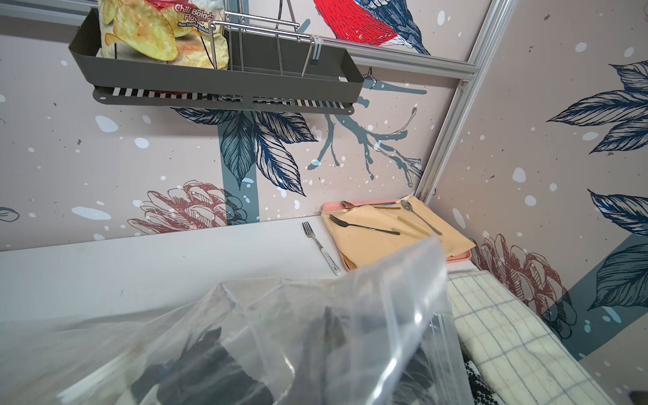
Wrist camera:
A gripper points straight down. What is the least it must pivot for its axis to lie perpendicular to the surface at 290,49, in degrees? 78 deg
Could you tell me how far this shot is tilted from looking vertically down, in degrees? 56 deg
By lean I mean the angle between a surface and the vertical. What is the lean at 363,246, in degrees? 88 deg
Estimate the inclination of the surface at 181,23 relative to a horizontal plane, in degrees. 60 deg
